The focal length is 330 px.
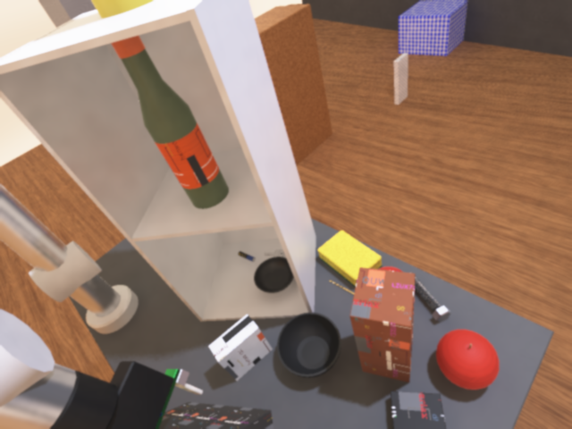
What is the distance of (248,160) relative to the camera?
359 millimetres

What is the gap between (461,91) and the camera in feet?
7.84

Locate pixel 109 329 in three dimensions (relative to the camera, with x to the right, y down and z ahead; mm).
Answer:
(-364, 237, 673)

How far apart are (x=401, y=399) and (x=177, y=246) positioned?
43.0 cm

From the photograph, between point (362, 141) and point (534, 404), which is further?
point (362, 141)

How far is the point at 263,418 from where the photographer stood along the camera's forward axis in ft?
1.28

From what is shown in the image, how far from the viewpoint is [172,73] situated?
1.623 ft

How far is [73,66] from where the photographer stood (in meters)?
0.41

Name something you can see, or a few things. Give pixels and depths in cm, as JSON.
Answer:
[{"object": "bowl", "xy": [273, 274], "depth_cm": 67.4}, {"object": "sponge", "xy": [348, 256], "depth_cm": 63.3}, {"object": "bottle", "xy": [173, 128], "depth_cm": 39.4}, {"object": "box", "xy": [384, 322], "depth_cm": 37.5}]

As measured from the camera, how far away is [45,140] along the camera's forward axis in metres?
0.36

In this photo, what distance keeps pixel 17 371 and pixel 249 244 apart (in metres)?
0.52

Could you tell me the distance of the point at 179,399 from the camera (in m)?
0.55

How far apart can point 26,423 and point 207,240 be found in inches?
17.75

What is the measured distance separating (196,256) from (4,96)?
394mm

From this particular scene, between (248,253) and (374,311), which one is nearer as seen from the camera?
(374,311)

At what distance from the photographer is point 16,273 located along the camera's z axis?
219.0 centimetres

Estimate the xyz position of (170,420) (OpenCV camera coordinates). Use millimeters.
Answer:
(-152, 270, 428)

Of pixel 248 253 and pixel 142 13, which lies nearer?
pixel 142 13
